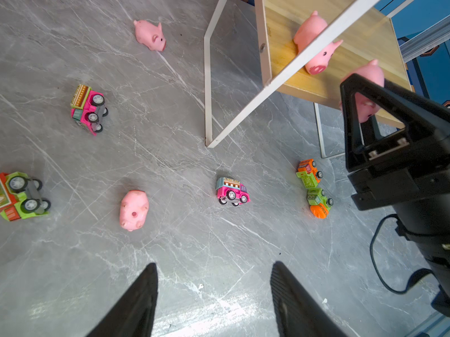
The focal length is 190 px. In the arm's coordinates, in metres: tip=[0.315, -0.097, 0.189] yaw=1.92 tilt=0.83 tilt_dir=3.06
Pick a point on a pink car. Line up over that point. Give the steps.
Pink car: pixel (231, 190)
Spot straight below the gripper: (158, 242)
Error right in the picture ≈ 0.095 m
Error up in the picture ≈ 0.065 m
Picture right, in the arm's axes = (cos(yaw), sin(yaw)) = (cos(1.92), sin(1.92)) = (-0.342, 0.940)
Picture up, in the arm's axes = (-sin(yaw), cos(yaw)) = (-0.940, -0.342)
Move = error right · picture right + error up · picture up = 0.095 · (-0.342, 0.940) + 0.065 · (-0.940, -0.342) = (-0.094, 0.067) m
New position = tip + move = (0.315, -0.097) + (-0.094, 0.067) = (0.221, -0.030) m
Length of the move = √((-0.094)² + 0.067²) = 0.115 m
Lined up before the move (within 0.02 m)? 0.115 ≥ 0.02, so no
